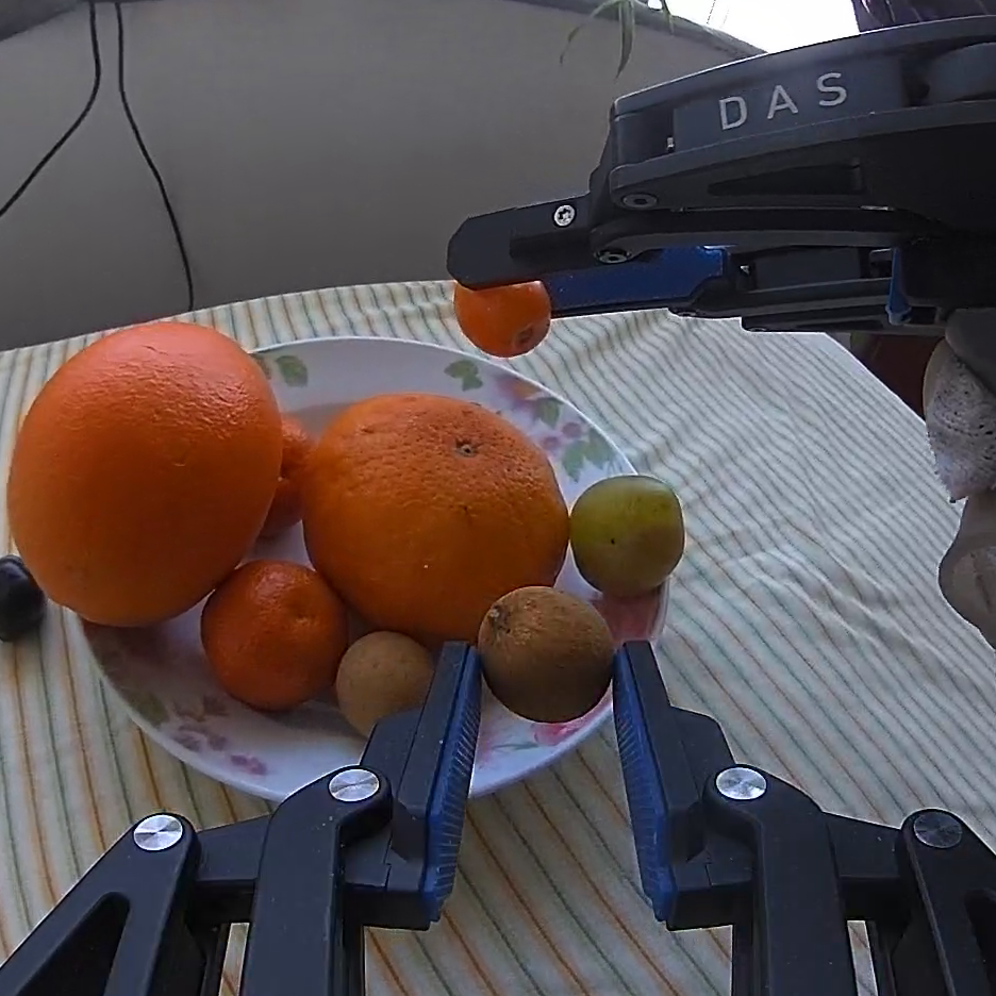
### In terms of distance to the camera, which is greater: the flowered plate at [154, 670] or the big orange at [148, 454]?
The flowered plate is more distant.

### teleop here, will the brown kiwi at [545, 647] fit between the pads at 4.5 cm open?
yes

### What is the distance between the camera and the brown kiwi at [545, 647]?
Roughly 11.7 cm from the viewpoint.

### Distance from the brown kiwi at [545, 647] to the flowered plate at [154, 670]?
9.9 cm

